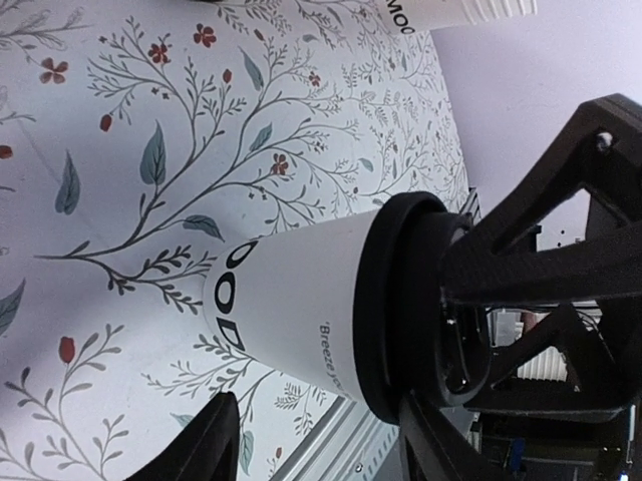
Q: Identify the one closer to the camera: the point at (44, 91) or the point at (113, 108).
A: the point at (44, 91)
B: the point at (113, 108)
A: A: the point at (44, 91)
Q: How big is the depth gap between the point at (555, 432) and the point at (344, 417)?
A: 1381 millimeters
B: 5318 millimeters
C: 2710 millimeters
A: C: 2710 millimeters
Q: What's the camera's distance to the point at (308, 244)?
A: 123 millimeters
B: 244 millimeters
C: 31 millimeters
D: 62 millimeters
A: A: 123 millimeters
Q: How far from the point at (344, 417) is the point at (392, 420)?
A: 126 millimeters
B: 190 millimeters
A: B: 190 millimeters
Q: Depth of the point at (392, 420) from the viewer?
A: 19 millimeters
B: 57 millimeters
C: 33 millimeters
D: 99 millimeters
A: D: 99 millimeters
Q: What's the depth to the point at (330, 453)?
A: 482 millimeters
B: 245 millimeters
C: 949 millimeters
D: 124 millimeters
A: B: 245 millimeters
